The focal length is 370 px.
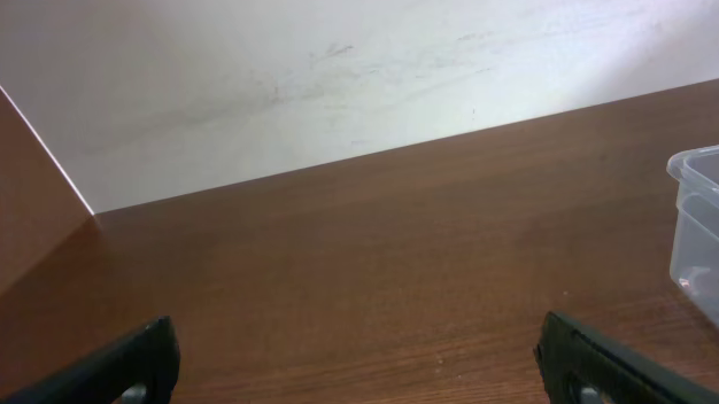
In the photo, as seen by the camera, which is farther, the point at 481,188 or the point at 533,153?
the point at 533,153

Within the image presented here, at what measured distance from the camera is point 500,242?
0.372 meters

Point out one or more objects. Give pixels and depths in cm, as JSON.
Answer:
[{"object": "white wall", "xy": [339, 75], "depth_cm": 58.2}]

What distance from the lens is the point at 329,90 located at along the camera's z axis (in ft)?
1.947

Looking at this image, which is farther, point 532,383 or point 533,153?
point 533,153

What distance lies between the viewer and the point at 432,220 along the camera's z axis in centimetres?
43.3

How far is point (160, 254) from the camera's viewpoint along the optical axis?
1.700 ft

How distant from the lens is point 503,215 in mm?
410

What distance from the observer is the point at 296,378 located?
293mm

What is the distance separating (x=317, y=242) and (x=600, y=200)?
315mm

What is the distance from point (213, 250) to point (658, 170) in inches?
21.44

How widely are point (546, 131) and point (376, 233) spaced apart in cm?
32.2

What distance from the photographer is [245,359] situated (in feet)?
1.053

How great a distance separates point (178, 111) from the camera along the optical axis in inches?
24.24

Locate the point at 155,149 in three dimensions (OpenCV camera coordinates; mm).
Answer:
(-356, -91, 650)

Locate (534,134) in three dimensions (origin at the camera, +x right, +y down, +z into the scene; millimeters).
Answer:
(263, -101, 556)

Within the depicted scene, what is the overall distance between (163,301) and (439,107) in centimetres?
47.8

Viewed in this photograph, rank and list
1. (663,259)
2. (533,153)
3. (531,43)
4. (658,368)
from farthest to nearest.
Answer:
(531,43), (533,153), (663,259), (658,368)
